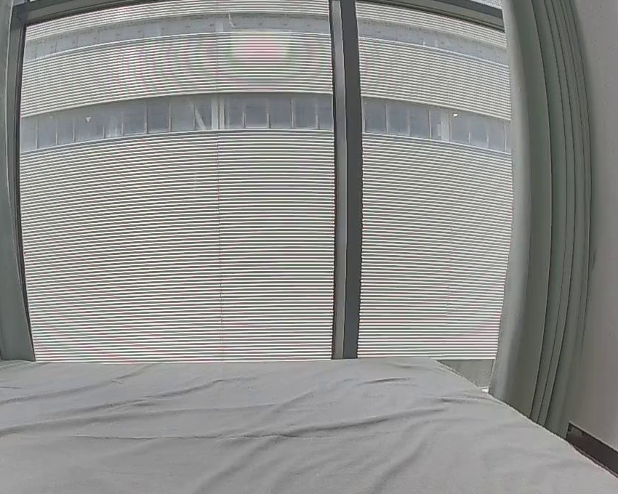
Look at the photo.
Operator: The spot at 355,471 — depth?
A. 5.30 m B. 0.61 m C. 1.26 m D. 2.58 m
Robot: B
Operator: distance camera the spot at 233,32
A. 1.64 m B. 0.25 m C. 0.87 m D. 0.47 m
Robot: A
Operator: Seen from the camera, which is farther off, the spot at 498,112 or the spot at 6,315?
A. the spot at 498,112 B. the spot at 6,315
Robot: A
